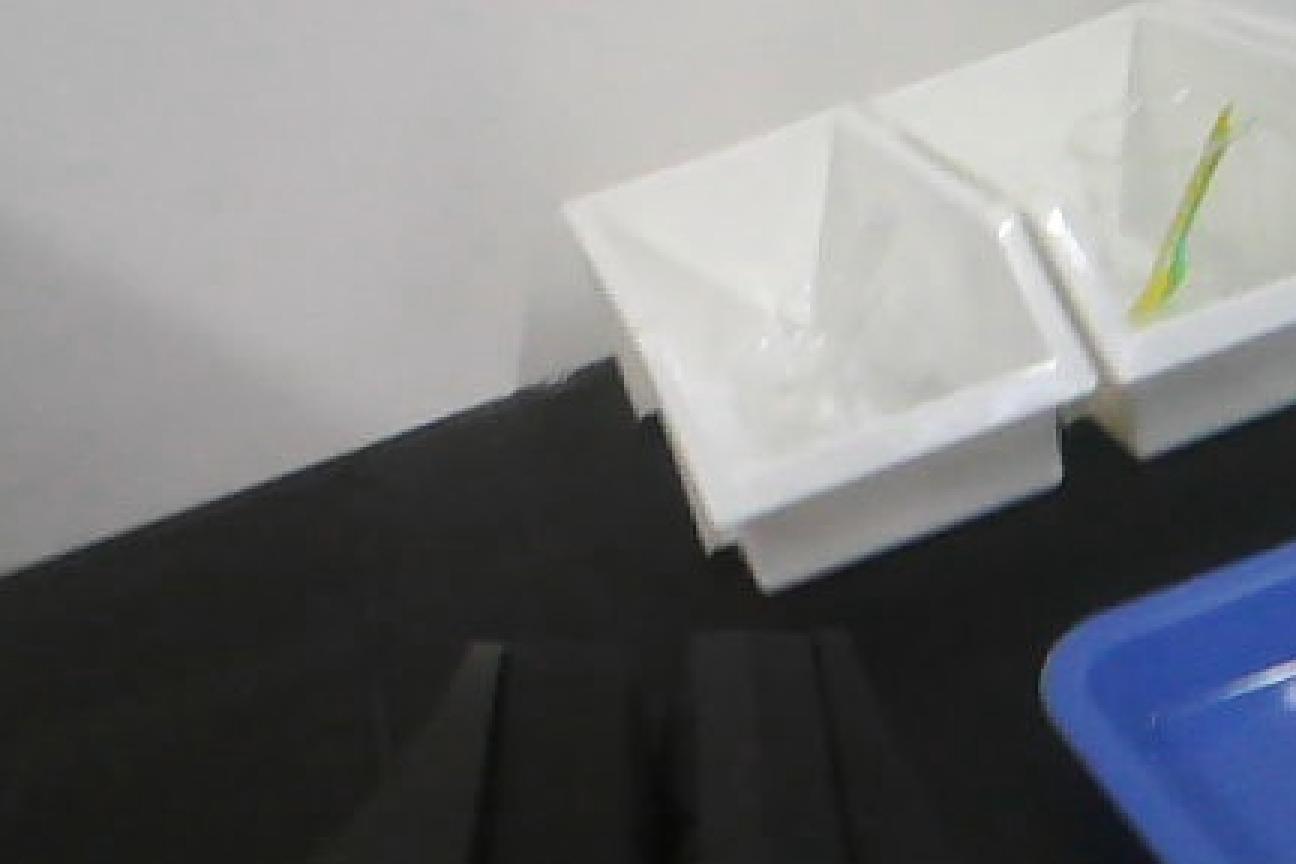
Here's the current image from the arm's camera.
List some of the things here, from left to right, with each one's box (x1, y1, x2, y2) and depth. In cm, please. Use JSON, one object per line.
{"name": "white plastic bin", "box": [564, 111, 1095, 591], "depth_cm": 69.9}
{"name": "yellow green strip", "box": [1128, 105, 1233, 324], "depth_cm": 65.4}

